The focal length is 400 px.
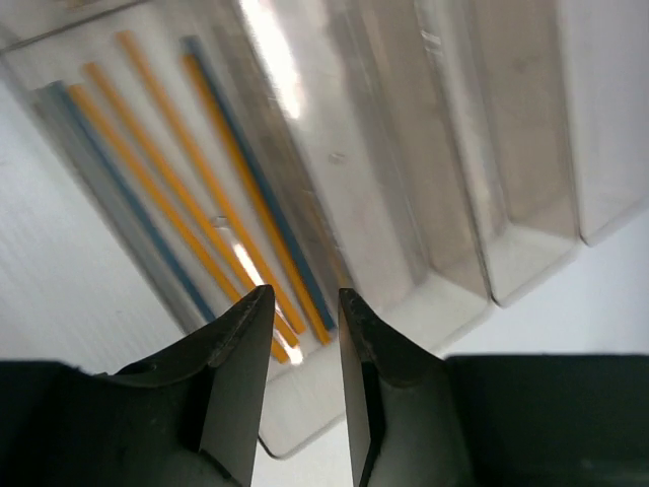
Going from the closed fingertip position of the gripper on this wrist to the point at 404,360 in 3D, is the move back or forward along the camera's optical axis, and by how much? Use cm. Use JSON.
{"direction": "back", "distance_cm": 7.1}

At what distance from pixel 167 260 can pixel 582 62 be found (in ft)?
1.08

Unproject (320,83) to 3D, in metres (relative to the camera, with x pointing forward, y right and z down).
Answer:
(0.222, 0.000, -0.093)

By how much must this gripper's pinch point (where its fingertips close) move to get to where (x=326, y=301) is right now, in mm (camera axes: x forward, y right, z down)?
(111, 9, 17)

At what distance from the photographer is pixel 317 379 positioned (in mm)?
276

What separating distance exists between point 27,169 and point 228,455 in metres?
0.17

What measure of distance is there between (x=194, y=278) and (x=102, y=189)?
6.5cm

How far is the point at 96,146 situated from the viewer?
0.19 meters

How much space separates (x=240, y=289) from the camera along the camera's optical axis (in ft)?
0.77

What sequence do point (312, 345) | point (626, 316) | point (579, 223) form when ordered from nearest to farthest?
point (312, 345) → point (579, 223) → point (626, 316)

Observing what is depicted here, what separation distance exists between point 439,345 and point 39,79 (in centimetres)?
30.2

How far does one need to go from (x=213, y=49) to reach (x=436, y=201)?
169mm

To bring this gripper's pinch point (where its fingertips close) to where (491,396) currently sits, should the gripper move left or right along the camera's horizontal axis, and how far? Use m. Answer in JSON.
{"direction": "right", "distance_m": 0.019}

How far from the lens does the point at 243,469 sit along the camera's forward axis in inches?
4.02

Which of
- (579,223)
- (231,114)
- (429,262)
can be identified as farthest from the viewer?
(579,223)

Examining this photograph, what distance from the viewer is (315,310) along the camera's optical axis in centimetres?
25.9

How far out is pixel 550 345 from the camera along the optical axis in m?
0.38

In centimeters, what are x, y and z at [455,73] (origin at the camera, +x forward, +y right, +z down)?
(25.5, 8.8, -11.4)

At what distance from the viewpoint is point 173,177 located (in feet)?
0.67

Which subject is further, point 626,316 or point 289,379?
point 626,316

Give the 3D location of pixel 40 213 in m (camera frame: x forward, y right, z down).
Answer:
(0.185, -0.132, -0.017)

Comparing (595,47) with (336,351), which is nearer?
(336,351)

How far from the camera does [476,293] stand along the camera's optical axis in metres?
0.32

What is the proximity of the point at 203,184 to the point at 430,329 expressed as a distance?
200 millimetres

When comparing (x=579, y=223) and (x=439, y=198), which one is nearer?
(x=439, y=198)

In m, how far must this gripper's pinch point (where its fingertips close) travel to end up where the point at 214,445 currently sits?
0.08

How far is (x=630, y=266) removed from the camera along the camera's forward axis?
0.40 meters
